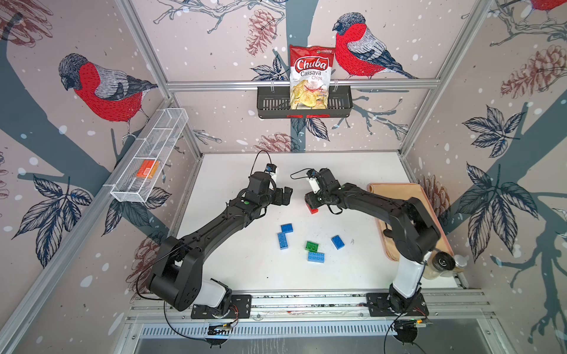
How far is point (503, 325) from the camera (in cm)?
71.2
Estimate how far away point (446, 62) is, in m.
0.884
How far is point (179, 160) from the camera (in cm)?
111.3
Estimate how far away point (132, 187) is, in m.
0.700
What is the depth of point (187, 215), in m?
0.980
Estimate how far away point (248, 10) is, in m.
0.770
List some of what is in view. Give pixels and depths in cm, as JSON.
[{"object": "black wire basket", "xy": [271, 102], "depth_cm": 96.3}, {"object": "green lego brick", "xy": [312, 247], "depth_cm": 87.5}, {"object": "small blue lego brick", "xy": [287, 228], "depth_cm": 91.5}, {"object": "Chuba cassava chips bag", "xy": [310, 66], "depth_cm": 86.6}, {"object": "white wire shelf", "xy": [134, 184], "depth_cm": 70.8}, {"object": "blue square lego brick", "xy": [336, 240], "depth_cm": 88.5}]
